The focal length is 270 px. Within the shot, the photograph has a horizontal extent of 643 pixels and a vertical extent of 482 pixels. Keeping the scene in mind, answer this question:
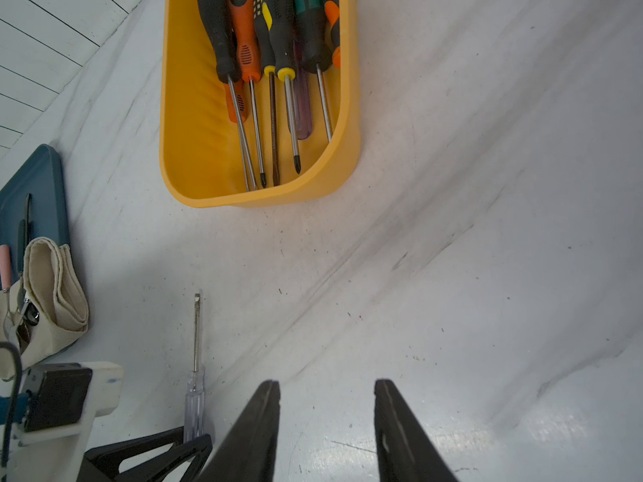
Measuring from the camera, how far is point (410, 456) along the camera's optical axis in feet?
0.20

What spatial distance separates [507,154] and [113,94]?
0.49m

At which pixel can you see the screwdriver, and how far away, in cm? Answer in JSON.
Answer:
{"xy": [197, 367], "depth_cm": 27.1}

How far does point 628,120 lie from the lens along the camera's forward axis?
150mm

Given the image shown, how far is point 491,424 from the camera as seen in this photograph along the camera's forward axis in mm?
166

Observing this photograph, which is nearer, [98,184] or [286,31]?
[286,31]

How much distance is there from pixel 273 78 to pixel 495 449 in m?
0.31

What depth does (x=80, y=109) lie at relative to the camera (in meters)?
0.42

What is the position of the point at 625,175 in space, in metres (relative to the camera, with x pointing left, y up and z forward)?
(-0.173, 0.034, 0.149)

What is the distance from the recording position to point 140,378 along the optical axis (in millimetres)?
308

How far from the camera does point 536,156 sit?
0.17 meters

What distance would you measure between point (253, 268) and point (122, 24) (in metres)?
0.41

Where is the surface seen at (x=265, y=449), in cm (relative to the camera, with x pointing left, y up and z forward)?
(1.6, -5.5, 7.6)

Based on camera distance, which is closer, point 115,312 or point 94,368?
point 94,368

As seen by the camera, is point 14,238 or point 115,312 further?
point 14,238

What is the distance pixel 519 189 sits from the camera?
0.17 metres

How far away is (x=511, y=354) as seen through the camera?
165 mm

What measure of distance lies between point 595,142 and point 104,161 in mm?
518
